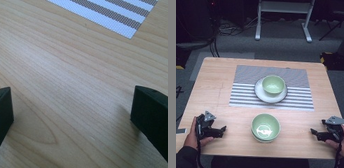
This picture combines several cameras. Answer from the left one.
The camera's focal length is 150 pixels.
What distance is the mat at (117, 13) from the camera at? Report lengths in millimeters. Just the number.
163
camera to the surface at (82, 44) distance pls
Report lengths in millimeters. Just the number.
136
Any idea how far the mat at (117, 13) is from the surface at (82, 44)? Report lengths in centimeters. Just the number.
5.8
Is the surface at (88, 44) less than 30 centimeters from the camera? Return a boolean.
true
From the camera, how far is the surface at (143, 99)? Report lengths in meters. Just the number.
0.084
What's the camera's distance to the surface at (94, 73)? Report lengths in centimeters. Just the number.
12.3
